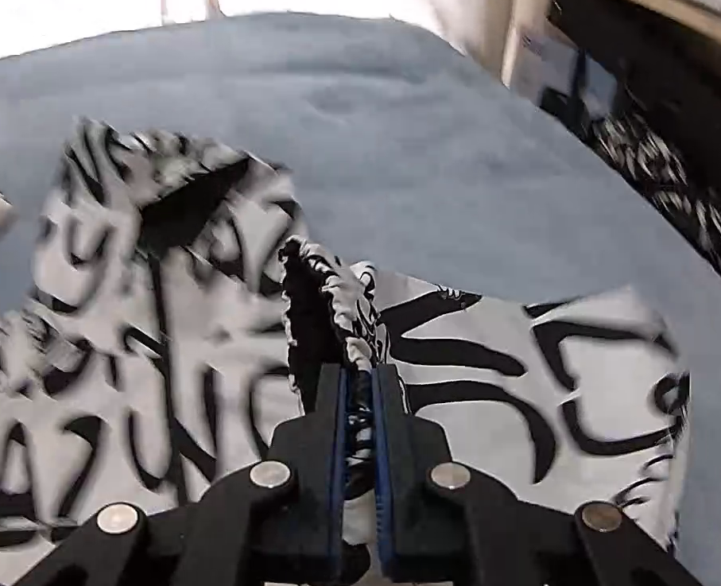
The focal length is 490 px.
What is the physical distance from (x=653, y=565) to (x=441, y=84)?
0.888 m

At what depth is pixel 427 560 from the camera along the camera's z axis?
66 mm

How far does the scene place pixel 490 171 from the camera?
0.633 meters

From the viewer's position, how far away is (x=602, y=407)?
157mm

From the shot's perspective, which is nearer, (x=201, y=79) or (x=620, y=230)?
(x=620, y=230)

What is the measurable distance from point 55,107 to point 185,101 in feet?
0.829

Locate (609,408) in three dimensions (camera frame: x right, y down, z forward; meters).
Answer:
(0.088, 0.042, 0.157)

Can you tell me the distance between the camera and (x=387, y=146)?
2.139ft

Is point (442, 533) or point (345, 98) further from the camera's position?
point (345, 98)

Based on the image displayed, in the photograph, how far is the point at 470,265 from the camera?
0.494 metres

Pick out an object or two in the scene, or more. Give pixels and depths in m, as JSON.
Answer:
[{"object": "blue bed", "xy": [431, 132], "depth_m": 0.696}]

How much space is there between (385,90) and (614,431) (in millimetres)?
746

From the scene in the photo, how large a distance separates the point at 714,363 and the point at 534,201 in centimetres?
29.9

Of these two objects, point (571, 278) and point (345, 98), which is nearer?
point (571, 278)

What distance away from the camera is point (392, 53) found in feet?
3.026

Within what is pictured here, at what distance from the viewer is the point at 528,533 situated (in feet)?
0.210

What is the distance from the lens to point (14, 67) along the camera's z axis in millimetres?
866

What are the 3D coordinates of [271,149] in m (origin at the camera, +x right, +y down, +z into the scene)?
(-0.117, -0.187, 0.625)
